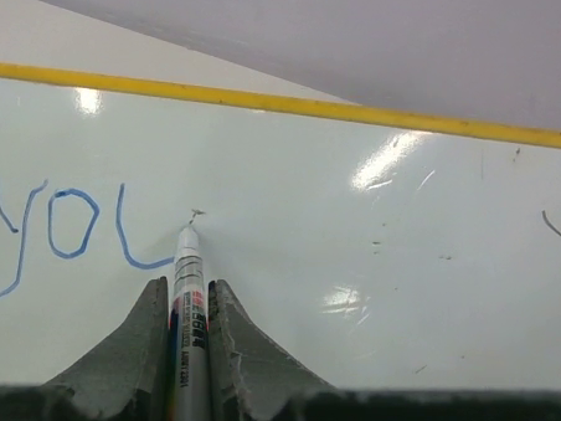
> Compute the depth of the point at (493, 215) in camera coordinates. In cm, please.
21 centimeters
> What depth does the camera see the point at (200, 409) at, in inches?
4 inches
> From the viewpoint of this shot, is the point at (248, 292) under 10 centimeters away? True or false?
false
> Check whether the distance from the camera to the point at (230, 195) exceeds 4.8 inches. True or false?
true
